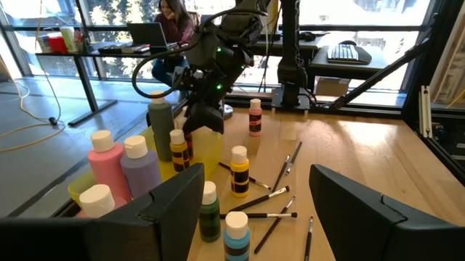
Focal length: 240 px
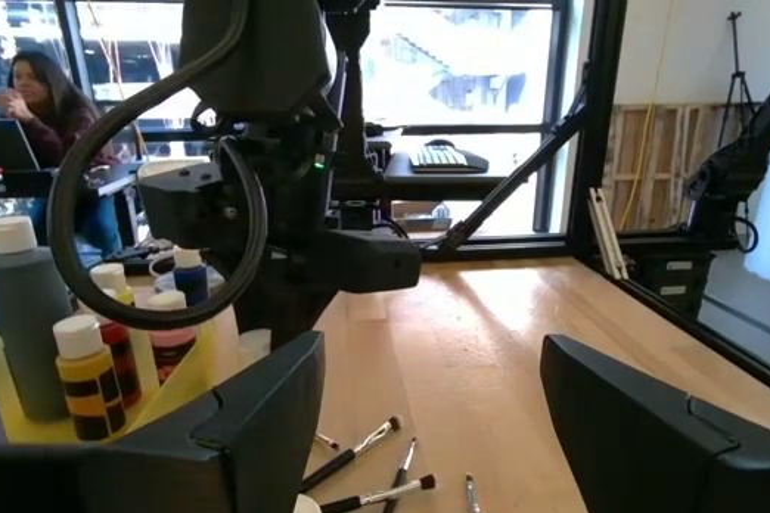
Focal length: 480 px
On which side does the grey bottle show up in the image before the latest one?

Left.

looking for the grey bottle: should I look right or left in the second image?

Left.

